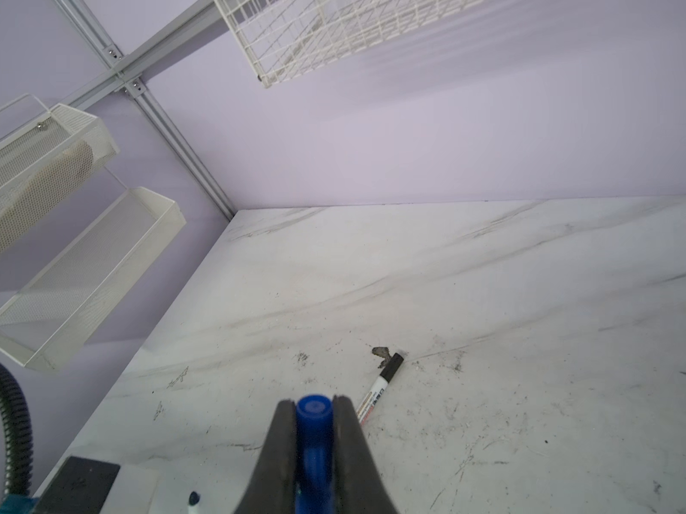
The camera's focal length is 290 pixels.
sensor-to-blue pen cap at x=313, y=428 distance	8.2 cm
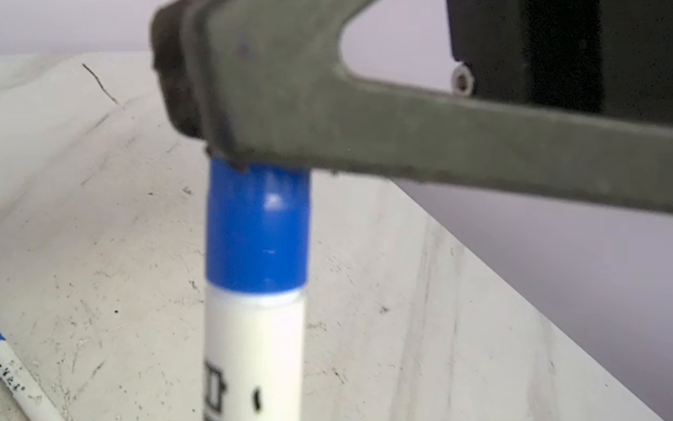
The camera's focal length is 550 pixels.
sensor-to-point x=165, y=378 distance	34.2 cm
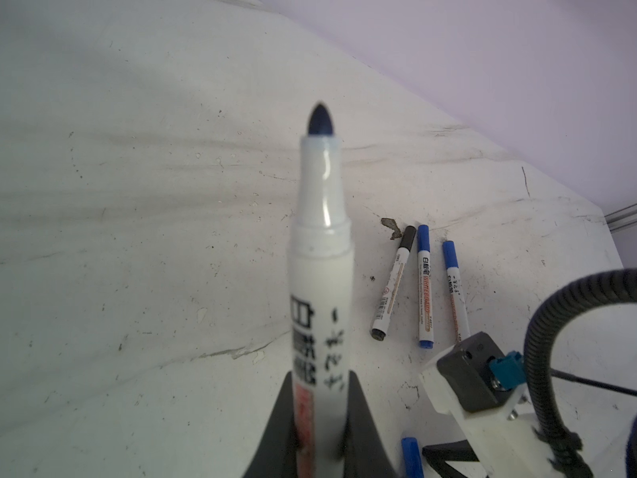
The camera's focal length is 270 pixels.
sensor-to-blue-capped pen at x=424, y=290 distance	30.0 cm
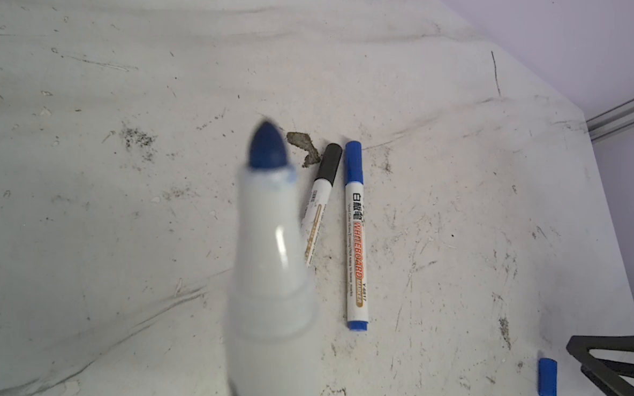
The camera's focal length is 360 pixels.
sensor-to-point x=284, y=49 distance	30.1 cm
